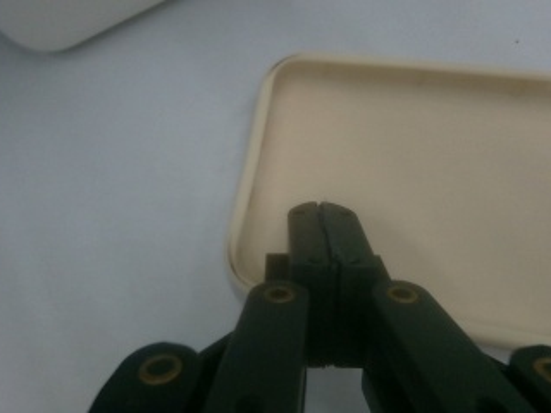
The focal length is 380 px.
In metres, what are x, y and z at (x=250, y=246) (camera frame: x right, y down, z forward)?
(-0.008, 0.013, 0.118)

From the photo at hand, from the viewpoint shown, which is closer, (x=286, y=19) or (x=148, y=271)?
(x=148, y=271)

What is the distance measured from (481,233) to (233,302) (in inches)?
3.12

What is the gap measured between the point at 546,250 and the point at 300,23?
4.49 inches

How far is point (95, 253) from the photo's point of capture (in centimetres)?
12.6

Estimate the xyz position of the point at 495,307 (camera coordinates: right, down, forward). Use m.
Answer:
(0.064, 0.029, 0.107)

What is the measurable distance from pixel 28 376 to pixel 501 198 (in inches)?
6.22

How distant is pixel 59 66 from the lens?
0.485 ft

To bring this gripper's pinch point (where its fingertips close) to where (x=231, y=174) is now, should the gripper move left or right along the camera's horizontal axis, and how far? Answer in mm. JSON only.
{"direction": "left", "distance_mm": 26}

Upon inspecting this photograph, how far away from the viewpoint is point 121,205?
12.9 centimetres

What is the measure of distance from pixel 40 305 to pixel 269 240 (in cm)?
8.1

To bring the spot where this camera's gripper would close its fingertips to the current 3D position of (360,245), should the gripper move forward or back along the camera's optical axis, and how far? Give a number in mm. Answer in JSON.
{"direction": "back", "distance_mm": 32}

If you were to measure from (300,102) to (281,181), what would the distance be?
3.0cm

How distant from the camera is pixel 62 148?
138 mm

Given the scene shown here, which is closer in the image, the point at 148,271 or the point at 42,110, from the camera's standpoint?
the point at 148,271

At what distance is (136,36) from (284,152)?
0.078m

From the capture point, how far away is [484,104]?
0.408ft

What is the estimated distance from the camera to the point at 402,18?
13.7 centimetres

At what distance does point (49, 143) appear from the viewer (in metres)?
0.139

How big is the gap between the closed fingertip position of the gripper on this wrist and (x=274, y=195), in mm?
19

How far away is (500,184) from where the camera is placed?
0.117 m

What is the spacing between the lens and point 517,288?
0.108 metres

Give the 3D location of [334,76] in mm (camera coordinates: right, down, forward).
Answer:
(21, -47, 133)

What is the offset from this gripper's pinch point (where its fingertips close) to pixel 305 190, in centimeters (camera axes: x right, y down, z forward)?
(-0.1, -1.2, 1.1)
